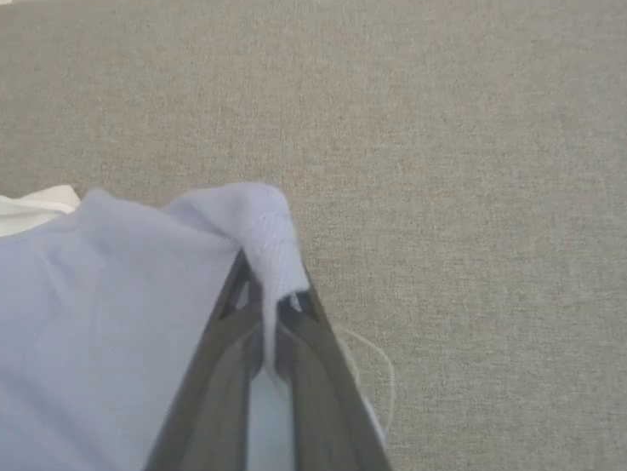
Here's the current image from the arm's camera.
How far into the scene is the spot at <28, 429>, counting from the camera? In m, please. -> 0.176 metres
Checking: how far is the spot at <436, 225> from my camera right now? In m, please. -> 0.235 metres
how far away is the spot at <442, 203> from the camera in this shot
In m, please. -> 0.239 metres
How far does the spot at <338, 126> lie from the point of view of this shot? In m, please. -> 0.253 metres
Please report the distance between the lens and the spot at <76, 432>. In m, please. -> 0.177 metres
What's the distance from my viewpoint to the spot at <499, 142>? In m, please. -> 0.252 metres
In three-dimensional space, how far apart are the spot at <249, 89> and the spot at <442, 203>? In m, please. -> 0.136 metres
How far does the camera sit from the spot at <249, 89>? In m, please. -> 0.264 metres
